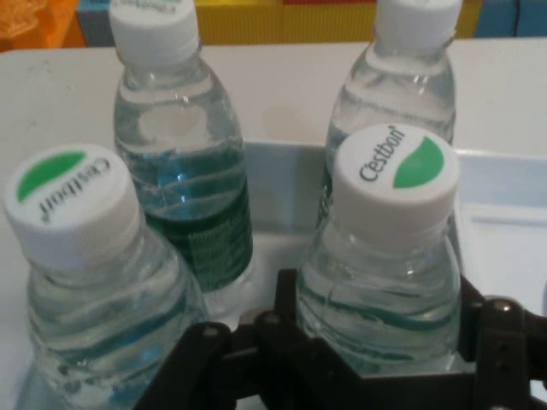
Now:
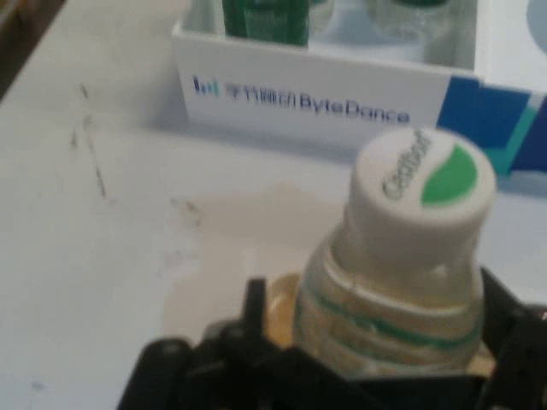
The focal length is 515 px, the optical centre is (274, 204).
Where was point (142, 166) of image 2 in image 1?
out of view
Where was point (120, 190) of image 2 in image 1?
out of view
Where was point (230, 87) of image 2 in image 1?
out of view
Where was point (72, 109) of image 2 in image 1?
out of view
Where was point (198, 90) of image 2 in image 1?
out of view
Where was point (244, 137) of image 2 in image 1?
out of view
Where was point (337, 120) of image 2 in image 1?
out of view
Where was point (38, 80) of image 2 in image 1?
out of view
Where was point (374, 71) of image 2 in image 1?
out of view
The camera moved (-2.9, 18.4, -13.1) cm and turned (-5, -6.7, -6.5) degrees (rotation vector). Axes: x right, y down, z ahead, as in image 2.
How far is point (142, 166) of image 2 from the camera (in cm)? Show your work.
Same point in image 1: out of view, so can't triangulate
Depth ≈ 37.3 cm
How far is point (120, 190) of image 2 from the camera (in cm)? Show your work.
Same point in image 1: out of view, so can't triangulate
Depth ≈ 36.0 cm
